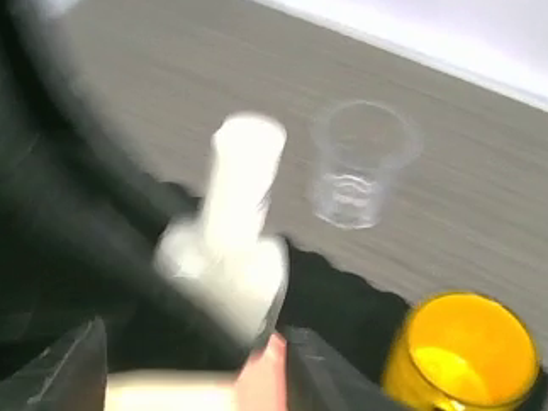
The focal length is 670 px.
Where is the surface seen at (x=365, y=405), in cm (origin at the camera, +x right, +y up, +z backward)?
(1.3, -2.9, -9.7)

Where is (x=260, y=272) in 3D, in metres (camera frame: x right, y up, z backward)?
(-0.004, -0.017, -0.170)

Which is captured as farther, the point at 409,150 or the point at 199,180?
the point at 199,180

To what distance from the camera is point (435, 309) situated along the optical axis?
484mm

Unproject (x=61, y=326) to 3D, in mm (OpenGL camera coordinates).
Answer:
(-51, -29, -155)

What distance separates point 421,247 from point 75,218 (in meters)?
0.51

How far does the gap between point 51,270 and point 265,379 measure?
0.37 m

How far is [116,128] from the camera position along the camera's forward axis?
0.68 metres

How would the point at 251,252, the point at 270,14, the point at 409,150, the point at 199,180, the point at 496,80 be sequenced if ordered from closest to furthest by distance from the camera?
the point at 251,252
the point at 409,150
the point at 199,180
the point at 496,80
the point at 270,14

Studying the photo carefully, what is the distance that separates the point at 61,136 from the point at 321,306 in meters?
0.41

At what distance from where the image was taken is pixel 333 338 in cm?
53.8

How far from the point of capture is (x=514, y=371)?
0.47 meters

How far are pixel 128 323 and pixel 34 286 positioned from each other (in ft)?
0.08

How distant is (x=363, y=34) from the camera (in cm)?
81.2

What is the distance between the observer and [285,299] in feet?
1.82

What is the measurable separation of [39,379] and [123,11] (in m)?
0.77

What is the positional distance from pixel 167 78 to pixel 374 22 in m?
0.26

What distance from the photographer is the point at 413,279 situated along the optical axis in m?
0.59

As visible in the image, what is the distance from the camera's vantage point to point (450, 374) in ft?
1.71

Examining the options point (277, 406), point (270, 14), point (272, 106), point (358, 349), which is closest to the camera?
point (277, 406)

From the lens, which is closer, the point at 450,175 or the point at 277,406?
the point at 277,406

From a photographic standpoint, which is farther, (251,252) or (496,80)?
(496,80)

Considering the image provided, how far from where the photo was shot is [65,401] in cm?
10.0
